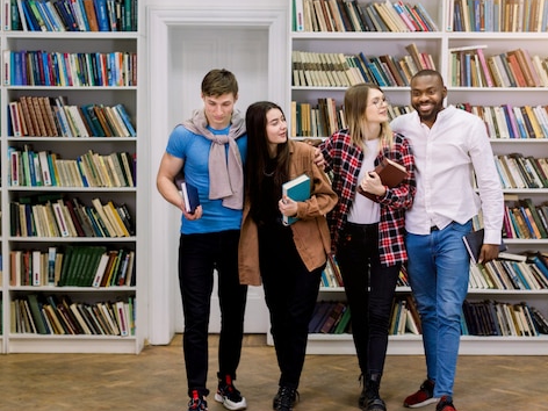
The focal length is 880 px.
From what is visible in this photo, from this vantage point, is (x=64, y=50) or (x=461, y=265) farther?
(x=64, y=50)

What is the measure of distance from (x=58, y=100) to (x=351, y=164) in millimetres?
2404

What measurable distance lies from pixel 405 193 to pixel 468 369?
1652 millimetres

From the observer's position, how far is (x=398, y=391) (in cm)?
472

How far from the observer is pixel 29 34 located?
221 inches

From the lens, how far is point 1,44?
5.60 metres

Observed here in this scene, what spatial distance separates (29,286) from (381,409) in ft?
8.72

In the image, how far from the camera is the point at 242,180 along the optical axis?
403cm

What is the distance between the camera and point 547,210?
5672mm

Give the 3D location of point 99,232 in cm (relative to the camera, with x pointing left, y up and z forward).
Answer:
(114, -18, 575)

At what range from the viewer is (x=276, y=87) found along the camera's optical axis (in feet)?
19.4

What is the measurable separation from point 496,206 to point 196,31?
111 inches

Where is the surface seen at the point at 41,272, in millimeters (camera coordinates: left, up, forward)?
(1508, -433, 5745)

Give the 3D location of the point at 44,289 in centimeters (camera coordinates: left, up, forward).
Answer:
(148, -54, 572)

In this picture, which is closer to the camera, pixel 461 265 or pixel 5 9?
pixel 461 265

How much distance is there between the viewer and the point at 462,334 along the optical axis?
5676mm

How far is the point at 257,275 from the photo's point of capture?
399 centimetres

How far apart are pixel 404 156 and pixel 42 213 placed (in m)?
2.65

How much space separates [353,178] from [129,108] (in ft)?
7.46

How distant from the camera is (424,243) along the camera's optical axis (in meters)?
4.14
